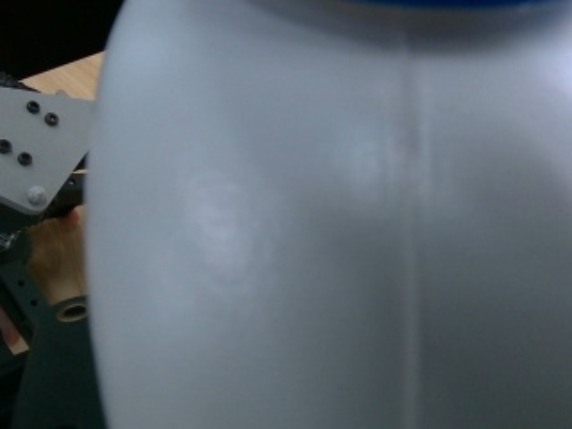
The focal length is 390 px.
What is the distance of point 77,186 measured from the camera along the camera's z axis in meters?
0.200

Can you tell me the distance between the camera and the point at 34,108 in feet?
0.448

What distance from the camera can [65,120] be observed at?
144 millimetres

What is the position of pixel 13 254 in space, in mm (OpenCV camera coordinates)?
(-120, 18, 164)

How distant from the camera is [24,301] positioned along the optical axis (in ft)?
0.530

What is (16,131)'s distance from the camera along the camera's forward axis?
130 mm

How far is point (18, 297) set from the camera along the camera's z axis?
161 mm

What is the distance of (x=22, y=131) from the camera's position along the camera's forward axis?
13.2cm

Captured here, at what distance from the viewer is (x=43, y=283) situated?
23.3cm

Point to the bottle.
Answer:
(376, 222)
